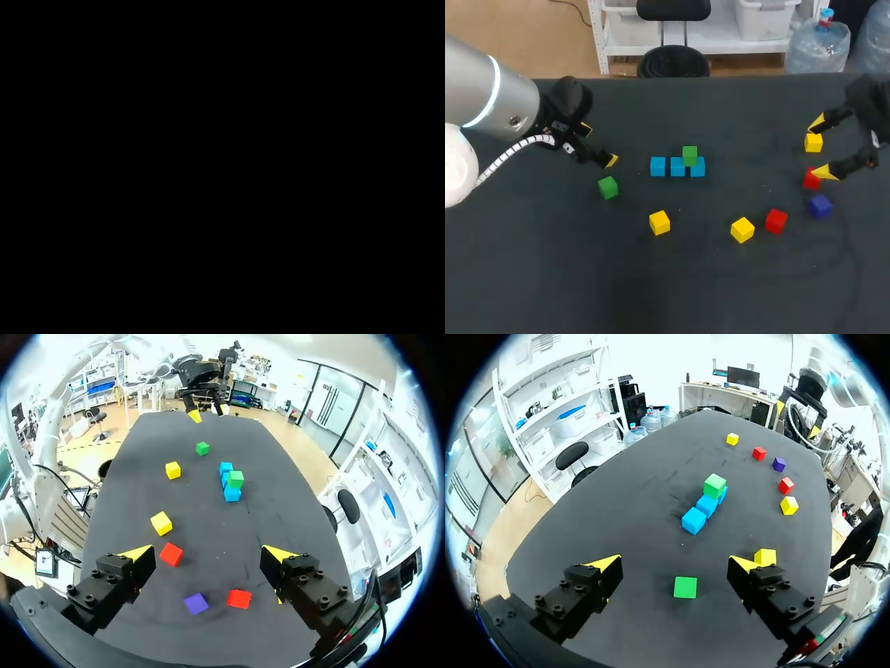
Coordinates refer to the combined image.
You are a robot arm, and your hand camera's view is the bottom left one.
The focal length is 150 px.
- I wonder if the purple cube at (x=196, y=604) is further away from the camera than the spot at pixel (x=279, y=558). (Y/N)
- Y
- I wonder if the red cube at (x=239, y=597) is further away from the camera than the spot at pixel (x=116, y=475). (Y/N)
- N
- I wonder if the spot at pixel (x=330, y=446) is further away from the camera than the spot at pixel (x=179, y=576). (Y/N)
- Y
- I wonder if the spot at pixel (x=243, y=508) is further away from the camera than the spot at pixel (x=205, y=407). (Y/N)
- N
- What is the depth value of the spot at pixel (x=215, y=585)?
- Roughly 22.7 centimeters
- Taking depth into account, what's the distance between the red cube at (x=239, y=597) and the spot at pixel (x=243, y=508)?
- Roughly 20.6 centimeters
